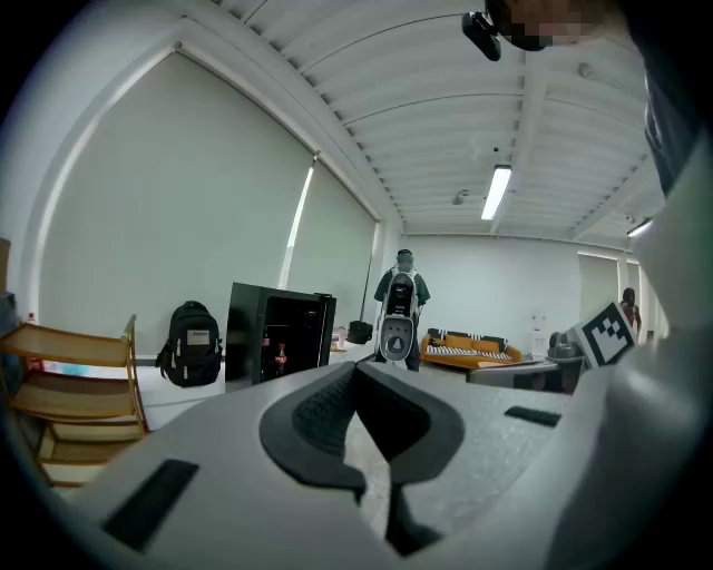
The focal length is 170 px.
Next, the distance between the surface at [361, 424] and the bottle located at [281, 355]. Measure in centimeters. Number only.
99
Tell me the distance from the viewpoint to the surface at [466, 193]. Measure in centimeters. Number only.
223
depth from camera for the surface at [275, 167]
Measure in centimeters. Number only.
124
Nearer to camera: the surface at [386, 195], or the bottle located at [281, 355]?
bottle located at [281, 355]
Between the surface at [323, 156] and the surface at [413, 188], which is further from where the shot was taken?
surface at [413, 188]
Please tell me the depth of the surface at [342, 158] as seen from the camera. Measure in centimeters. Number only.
175
